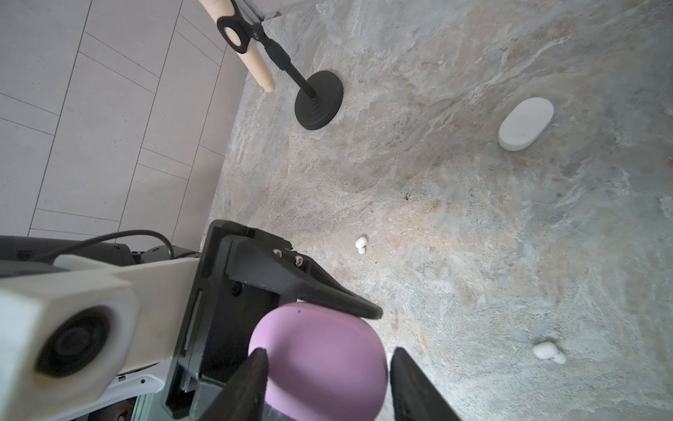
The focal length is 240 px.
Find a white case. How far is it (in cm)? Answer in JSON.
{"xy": [526, 124], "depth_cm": 29.6}
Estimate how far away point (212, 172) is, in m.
0.720
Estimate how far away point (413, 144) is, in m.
0.386
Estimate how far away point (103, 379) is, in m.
0.080
